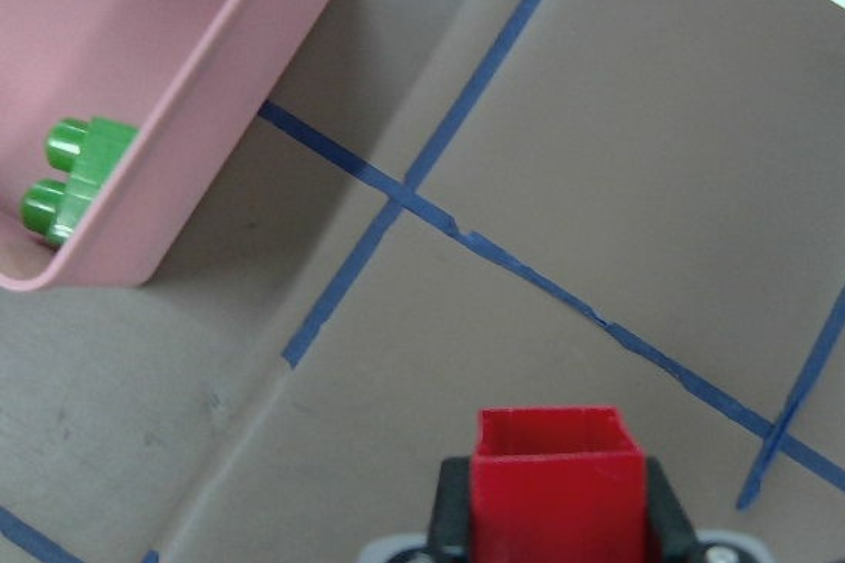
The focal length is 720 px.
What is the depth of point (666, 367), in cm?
38.4
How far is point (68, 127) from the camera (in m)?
0.368
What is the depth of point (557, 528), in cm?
12.5
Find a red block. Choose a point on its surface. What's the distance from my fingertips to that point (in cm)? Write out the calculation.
Where the fingertips would meet: at (549, 502), depth ≈ 16.0 cm
Red block: at (557, 474), depth ≈ 12.7 cm
Ahead = object depth - fingertip depth = 12.7 - 16.0 = -3.3 cm
Right of the fingertips ≈ -0.1 cm
Down from the fingertips ≈ -1.7 cm
Total distance = √(ahead² + right² + down²) = √((-3.3)² + (-0.1)² + (-1.7)²) = 3.7 cm
